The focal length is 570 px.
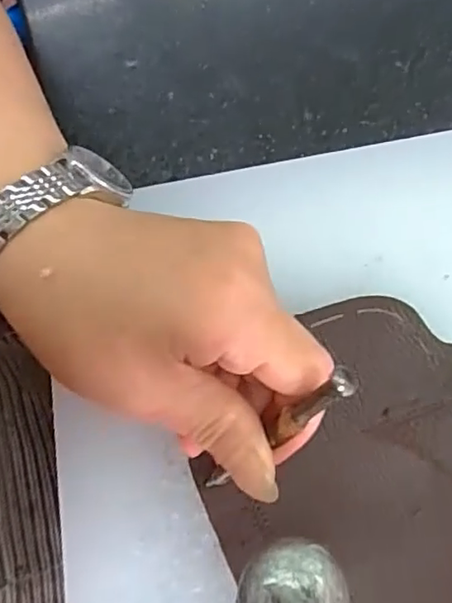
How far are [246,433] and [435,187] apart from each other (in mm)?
127

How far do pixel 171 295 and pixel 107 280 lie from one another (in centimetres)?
1.9

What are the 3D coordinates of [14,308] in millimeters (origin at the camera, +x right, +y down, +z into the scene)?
(-62, -1, 185)

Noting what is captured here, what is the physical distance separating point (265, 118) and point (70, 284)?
5.64 inches

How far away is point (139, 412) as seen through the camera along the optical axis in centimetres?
18.2

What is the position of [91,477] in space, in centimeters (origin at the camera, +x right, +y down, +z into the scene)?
(-4.7, 6.0, 23.5)

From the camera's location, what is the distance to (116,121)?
0.909 ft

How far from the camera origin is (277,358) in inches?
6.72

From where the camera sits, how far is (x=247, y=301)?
16.6 cm

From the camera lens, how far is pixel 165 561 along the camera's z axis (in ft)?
0.746

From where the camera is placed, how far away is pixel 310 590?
0.170m

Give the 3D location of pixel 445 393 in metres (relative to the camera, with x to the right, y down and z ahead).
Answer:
(0.084, 0.033, 0.218)

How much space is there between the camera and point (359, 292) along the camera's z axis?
0.227m

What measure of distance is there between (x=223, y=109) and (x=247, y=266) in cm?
13.5

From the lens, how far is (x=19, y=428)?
31.8 cm

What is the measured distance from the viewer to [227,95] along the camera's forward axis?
275mm
